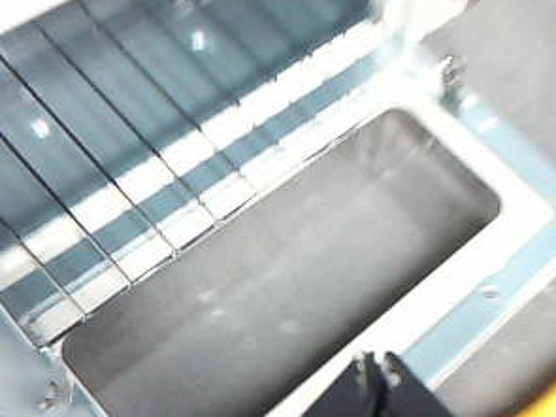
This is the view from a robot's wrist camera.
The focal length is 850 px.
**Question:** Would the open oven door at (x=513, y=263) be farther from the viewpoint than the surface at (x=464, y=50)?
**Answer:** no

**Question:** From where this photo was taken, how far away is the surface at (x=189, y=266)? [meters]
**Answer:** Maybe 0.467 meters.

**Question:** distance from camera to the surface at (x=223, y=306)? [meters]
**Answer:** Its depth is about 0.456 meters.

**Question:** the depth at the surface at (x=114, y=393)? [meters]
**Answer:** That's 0.431 meters.

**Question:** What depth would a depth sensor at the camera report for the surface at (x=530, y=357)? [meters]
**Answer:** Its depth is about 0.448 meters.

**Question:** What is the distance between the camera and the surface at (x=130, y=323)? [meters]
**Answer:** I'd estimate 0.449 meters.

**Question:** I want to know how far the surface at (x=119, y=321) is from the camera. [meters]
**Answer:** 0.449 meters, roughly.

